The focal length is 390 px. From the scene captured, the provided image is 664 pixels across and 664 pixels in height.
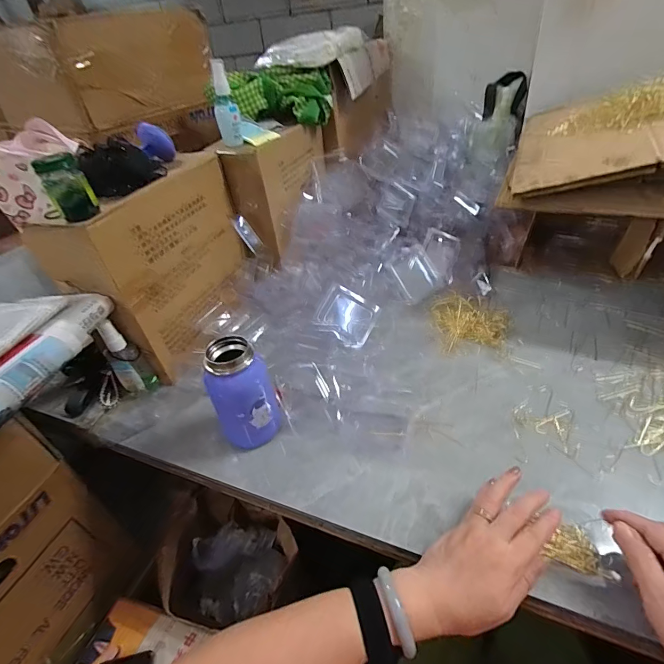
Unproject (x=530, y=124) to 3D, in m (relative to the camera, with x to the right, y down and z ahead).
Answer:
(0.398, -0.415, 0.771)

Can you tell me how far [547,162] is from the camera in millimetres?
604

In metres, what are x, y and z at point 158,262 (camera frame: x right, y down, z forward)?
(-0.251, -0.099, 0.573)

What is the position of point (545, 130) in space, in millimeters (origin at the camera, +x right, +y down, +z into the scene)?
(386, -362, 693)

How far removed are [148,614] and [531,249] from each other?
96.0 centimetres

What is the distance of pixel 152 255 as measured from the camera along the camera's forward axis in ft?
1.84

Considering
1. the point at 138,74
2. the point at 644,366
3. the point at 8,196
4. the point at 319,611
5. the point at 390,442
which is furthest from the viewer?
the point at 138,74

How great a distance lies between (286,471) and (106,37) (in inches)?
31.32

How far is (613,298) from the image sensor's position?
0.68m

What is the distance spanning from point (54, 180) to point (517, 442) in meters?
0.63

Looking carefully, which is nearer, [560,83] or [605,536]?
[605,536]

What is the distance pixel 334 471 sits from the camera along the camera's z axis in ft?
1.54

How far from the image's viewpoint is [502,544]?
1.122 ft

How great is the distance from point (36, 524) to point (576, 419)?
2.369ft

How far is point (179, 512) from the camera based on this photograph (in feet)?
2.35

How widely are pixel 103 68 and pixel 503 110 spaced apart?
0.84 meters

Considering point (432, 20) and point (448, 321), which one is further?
point (432, 20)

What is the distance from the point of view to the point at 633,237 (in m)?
0.68

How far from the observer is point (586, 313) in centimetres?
65.4

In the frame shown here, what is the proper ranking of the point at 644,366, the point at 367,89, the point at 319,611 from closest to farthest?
the point at 319,611 → the point at 644,366 → the point at 367,89

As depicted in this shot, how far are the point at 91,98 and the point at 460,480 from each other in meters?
0.85

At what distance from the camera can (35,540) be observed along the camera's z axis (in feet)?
1.74

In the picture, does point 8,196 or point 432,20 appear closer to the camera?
point 8,196
